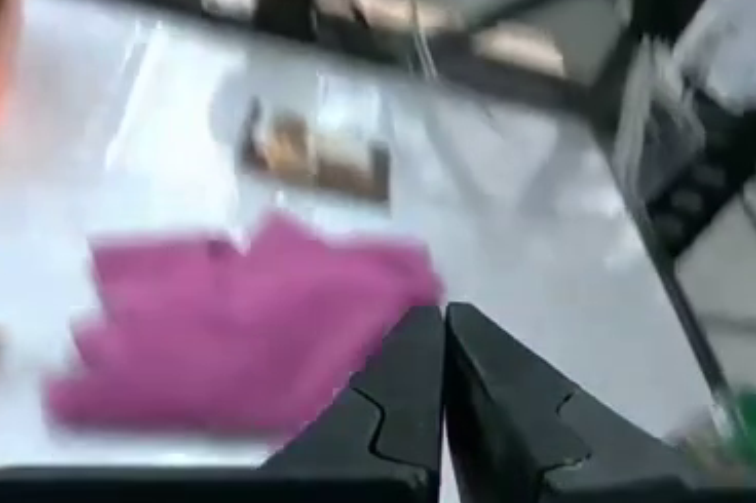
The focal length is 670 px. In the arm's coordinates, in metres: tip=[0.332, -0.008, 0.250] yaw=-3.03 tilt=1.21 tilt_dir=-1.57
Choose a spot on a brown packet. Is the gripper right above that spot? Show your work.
Brown packet: at (317, 152)
Going straight down, the gripper lands: below the picture
Offset right in the picture ≈ -0.003 m
Offset up in the picture ≈ 0.379 m
Picture right, in the arm's axes = (cos(yaw), sin(yaw)) = (cos(-3.03), sin(-3.03)) = (-0.994, -0.111)
Picture up, in the arm's axes = (-sin(yaw), cos(yaw)) = (0.111, -0.994)
Move = offset right * picture right + offset up * picture up = -0.003 * (-0.994, -0.111) + 0.379 * (0.111, -0.994) = (0.045, -0.376) m
New position = tip + move = (0.332, -0.008) + (0.045, -0.376) = (0.377, -0.384) m
Length of the move = sqrt(0.045^2 + (-0.376)^2) = 0.379 m
Lined up (within 0.02 m)? 0.379 >= 0.02, so no
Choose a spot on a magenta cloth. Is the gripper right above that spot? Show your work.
Magenta cloth: at (249, 319)
Going straight down, the gripper lands: below the picture
Offset right in the picture ≈ -0.030 m
Offset up in the picture ≈ 0.176 m
Picture right, in the arm's axes = (cos(yaw), sin(yaw)) = (cos(-3.03), sin(-3.03)) = (-0.994, -0.111)
Picture up, in the arm's axes = (-sin(yaw), cos(yaw)) = (0.111, -0.994)
Move = offset right * picture right + offset up * picture up = -0.030 * (-0.994, -0.111) + 0.176 * (0.111, -0.994) = (0.049, -0.172) m
New position = tip + move = (0.332, -0.008) + (0.049, -0.172) = (0.381, -0.180) m
Length of the move = sqrt(0.049^2 + (-0.172)^2) = 0.179 m
Lined up (within 0.02 m)? 0.179 >= 0.02, so no
